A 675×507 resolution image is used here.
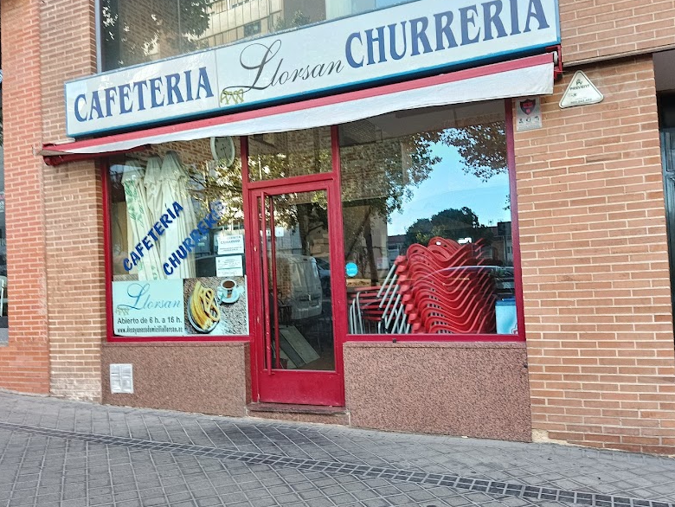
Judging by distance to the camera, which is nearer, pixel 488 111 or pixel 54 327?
pixel 488 111

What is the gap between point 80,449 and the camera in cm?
476

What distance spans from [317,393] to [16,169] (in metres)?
4.59

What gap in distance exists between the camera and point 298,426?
17.4 feet

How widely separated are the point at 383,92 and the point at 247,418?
340 cm

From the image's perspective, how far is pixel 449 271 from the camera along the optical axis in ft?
17.0

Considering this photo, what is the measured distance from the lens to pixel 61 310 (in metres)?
6.48

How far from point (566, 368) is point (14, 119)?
6.72m

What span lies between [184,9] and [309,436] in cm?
498

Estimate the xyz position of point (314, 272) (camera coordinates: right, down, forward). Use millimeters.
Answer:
(-229, 195, 5615)

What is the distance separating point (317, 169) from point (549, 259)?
2.36 m

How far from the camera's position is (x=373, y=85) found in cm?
499

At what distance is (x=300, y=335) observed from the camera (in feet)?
18.5

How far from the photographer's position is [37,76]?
6.67 m

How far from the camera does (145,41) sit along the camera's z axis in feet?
21.7

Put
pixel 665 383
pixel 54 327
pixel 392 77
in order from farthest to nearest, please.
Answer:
pixel 54 327 > pixel 392 77 > pixel 665 383

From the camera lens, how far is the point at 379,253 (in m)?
5.38

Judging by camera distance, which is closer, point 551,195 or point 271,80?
point 551,195

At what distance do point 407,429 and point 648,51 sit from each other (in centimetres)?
361

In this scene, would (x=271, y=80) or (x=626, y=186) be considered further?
(x=271, y=80)

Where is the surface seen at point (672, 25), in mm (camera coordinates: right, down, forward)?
(2496, -1697, 4147)

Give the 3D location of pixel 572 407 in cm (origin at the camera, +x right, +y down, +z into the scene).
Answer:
(185, 121, 440)

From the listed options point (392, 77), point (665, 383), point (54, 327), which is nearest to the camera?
point (665, 383)
